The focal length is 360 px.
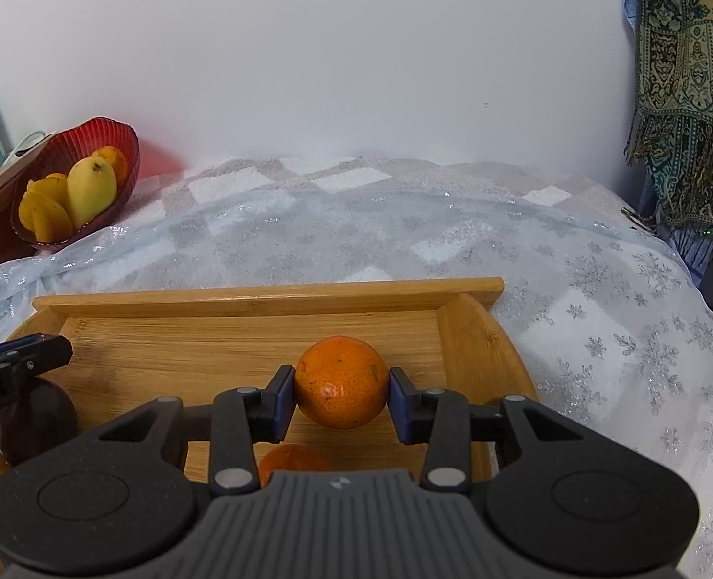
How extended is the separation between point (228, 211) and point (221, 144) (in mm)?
204

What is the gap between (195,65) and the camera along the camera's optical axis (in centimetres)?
40.7

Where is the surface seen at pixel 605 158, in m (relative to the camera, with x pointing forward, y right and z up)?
(0.454, 0.400, 0.206)

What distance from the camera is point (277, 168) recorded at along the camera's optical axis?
0.467m

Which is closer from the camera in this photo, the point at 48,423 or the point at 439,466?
the point at 439,466

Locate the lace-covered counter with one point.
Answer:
(591, 316)

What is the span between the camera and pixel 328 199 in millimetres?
371

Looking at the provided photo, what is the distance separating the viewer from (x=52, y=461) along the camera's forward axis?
0.046 m

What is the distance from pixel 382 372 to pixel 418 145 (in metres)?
0.435

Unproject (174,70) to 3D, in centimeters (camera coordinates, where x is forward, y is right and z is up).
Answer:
(40.9, -26.0, 31.9)

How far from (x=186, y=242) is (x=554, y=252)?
0.342m

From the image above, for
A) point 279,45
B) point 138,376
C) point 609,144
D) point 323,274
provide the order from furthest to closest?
point 609,144 > point 279,45 > point 323,274 > point 138,376

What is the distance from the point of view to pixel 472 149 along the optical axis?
1.583ft

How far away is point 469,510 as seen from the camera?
0.048m

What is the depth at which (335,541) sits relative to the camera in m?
0.043

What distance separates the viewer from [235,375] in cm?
20.2

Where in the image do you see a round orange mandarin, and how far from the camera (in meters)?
(341, 382), 0.122 meters

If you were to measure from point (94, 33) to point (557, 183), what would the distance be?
0.720m

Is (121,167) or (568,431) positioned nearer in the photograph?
(568,431)
